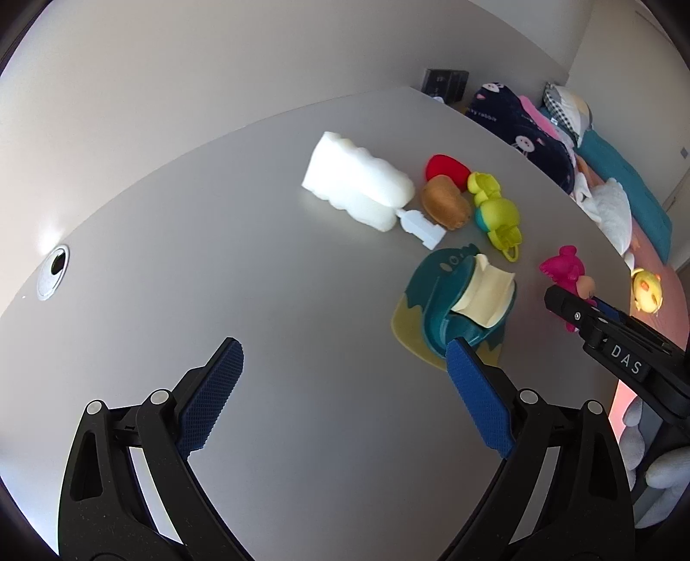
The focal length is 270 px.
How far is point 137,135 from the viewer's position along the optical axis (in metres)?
0.172

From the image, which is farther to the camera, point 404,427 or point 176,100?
point 176,100

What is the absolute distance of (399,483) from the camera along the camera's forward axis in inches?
4.47

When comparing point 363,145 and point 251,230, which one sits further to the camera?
point 363,145

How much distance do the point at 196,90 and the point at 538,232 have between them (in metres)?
0.380

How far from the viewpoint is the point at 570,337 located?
0.168m

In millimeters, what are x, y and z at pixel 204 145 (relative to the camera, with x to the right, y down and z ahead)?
(-156, -143, 238)

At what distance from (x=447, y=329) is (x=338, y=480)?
10.8 cm

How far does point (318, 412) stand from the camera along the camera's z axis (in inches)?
5.19

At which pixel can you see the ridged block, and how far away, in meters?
(354, 185), 0.178 meters

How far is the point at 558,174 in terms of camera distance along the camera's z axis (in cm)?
39.0

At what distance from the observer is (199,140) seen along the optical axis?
232 mm

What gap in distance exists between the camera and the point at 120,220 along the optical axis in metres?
0.180

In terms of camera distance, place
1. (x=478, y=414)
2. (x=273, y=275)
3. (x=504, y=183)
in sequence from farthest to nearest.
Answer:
(x=504, y=183)
(x=273, y=275)
(x=478, y=414)

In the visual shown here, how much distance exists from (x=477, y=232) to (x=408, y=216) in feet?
0.253

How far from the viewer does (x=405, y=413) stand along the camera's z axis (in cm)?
13.5

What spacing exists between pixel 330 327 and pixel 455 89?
1.965 ft

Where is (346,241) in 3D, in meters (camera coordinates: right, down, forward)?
(0.000, -0.024, 0.190)
